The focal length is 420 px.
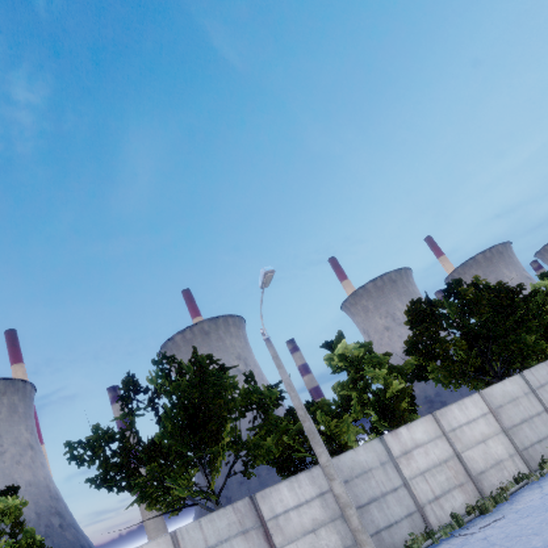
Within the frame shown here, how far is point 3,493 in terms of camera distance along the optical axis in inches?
604

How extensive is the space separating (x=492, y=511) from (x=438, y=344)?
38.6 ft

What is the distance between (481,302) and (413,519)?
1282 centimetres

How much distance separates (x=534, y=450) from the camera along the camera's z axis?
18559 millimetres

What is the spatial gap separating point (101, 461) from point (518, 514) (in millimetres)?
15221

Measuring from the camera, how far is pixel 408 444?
1673cm

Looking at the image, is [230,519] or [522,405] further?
[522,405]

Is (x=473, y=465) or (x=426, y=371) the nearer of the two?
(x=473, y=465)

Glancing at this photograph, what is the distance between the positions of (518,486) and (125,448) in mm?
15521

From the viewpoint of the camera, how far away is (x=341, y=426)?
1910 cm

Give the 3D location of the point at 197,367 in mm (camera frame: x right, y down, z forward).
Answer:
(-3445, 4312, 18061)

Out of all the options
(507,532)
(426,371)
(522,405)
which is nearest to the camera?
(507,532)

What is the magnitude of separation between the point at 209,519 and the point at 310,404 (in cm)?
1116

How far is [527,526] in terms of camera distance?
12061 mm

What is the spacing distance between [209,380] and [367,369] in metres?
7.47

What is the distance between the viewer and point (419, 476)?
16.1 m

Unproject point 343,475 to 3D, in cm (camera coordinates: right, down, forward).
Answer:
(252, 758, 1514)

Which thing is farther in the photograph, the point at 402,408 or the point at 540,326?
the point at 540,326

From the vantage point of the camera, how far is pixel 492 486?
16873 millimetres

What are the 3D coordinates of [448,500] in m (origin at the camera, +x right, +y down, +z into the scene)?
(6.59, 8.78, 15.94)

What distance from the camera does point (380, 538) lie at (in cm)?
1427

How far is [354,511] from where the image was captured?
1304cm

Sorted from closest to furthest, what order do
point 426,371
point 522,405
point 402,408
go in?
point 402,408 → point 522,405 → point 426,371
